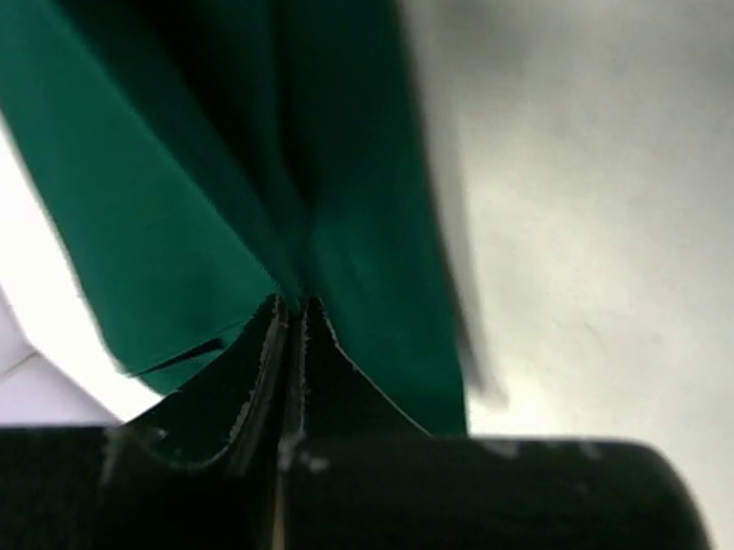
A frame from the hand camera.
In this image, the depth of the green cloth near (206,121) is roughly 22.2 cm.
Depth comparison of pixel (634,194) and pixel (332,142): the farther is pixel (332,142).
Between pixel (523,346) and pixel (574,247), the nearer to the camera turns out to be pixel (574,247).
